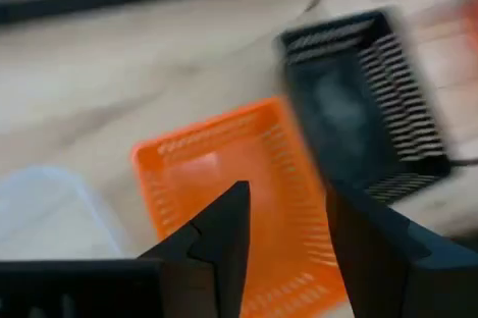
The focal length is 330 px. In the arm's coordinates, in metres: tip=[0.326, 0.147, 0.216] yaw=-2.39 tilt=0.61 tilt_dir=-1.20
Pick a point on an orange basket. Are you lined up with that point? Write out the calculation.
Orange basket: at (195, 169)
Spot straight below the gripper: (212, 204)
Error right in the picture ≈ -0.017 m
Error up in the picture ≈ 0.033 m
Picture right, in the arm's axes = (cos(yaw), sin(yaw)) = (cos(-2.39), sin(-2.39)) = (-0.731, -0.683)
Picture up, in the arm's axes = (-sin(yaw), cos(yaw)) = (0.683, -0.731)
Move = error right × picture right + error up × picture up = -0.017 × (-0.731, -0.683) + 0.033 × (0.683, -0.731) = (0.035, -0.013) m
Target = tip + move = (0.326, 0.147) + (0.035, -0.013) = (0.361, 0.134) m
Length of the move = √(0.035² + (-0.013)²) = 0.037 m
Lined up (within 0.02 m)? 0.037 ≥ 0.02, so no
